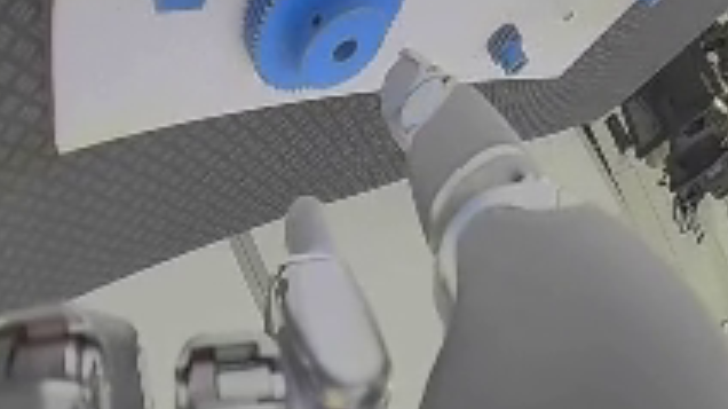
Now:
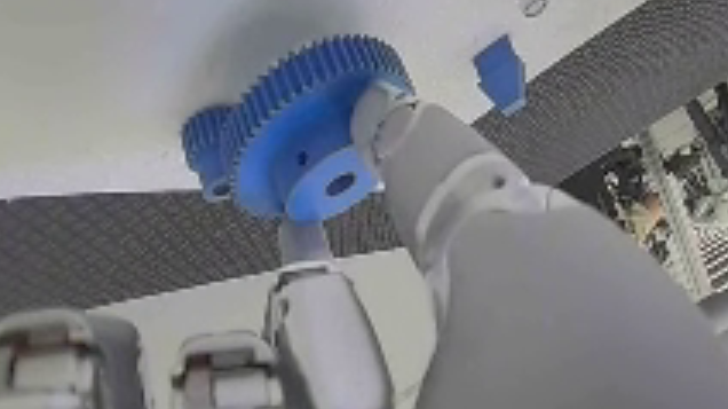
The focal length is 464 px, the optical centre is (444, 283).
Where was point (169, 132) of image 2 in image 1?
[481, 41]
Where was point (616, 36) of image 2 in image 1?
out of view
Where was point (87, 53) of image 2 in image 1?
out of view
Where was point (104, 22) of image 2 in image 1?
out of view
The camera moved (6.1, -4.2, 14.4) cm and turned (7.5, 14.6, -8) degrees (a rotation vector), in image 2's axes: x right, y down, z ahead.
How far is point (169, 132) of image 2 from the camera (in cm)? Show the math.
Same point in image 1: (481, 41)
Lens distortion: too large to triangulate
Estimated depth: about 14.2 cm
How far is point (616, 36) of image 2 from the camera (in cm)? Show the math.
Same point in image 1: out of view, so can't triangulate
Estimated depth: about 26.0 cm
